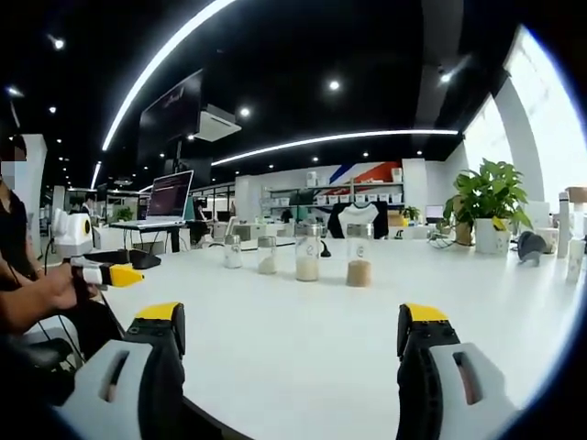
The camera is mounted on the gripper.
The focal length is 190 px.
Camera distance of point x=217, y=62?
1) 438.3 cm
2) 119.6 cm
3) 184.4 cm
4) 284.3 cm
3) 184.4 cm
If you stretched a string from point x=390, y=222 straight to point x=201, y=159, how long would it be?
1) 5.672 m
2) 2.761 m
2) 2.761 m
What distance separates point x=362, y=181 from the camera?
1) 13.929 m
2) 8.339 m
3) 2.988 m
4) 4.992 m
4) 4.992 m
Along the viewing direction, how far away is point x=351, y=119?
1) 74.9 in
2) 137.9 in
2) 137.9 in
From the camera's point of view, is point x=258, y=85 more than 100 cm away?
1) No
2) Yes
2) Yes
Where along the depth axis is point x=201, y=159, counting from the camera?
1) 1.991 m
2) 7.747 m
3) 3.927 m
1) 1.991 m
